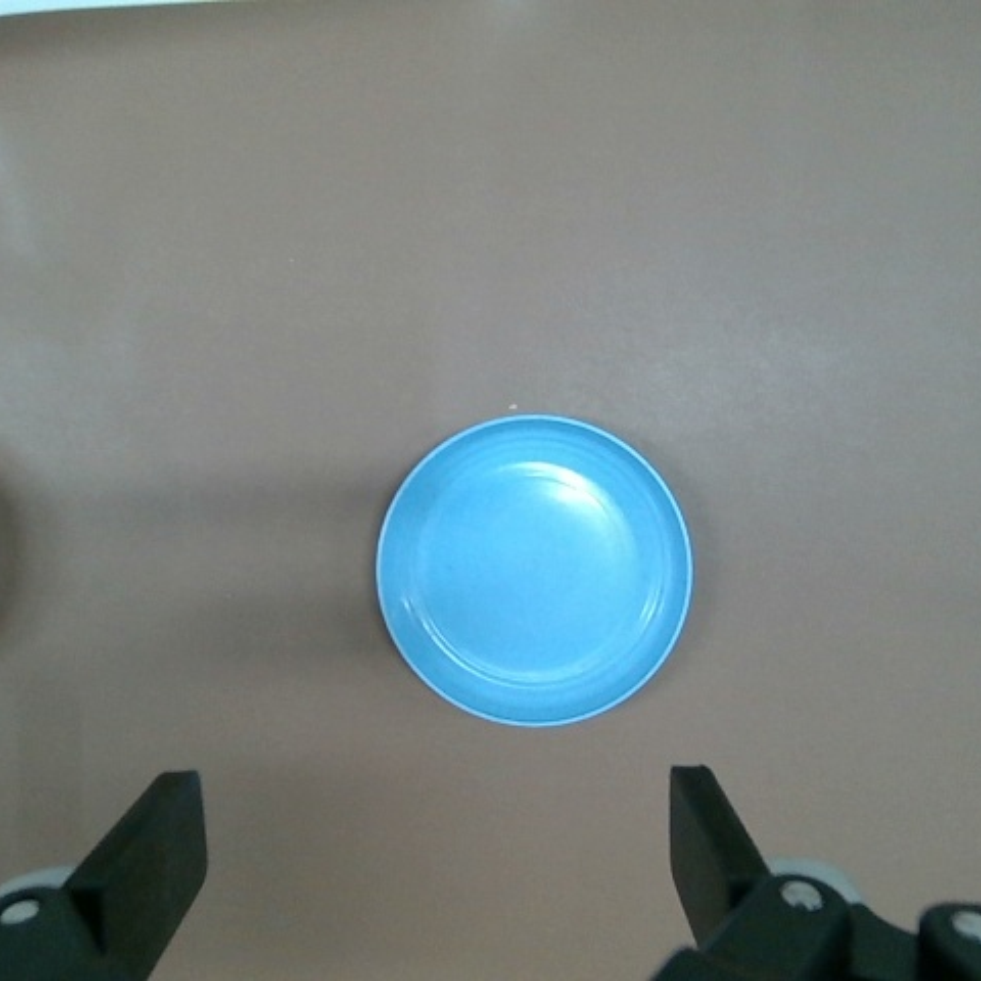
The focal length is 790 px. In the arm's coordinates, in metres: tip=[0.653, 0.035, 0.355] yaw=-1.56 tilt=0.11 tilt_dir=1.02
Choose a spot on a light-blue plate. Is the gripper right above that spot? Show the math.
Light-blue plate: pixel (536, 561)
Spot straight below the gripper: (520, 556)
Offset right in the image ≈ 0.010 m
Offset up in the image ≈ -0.002 m
Image right, in the arm's axes = (cos(yaw), sin(yaw)) = (cos(-1.56), sin(-1.56)) = (0.011, -1.000)
Image up, in the arm's axes = (-sin(yaw), cos(yaw)) = (1.000, 0.011)
Move = offset right · image right + offset up · image up = 0.010 · (0.011, -1.000) + (-0.002) · (1.000, 0.011) = (-0.002, -0.010) m
New position = tip + move = (0.653, 0.035) + (-0.002, -0.010) = (0.651, 0.025) m
Length of the move = √((-0.002)² + (-0.010)²) = 0.010 m
Lined up (within 0.02 m)? 0.010 < 0.02, so yes
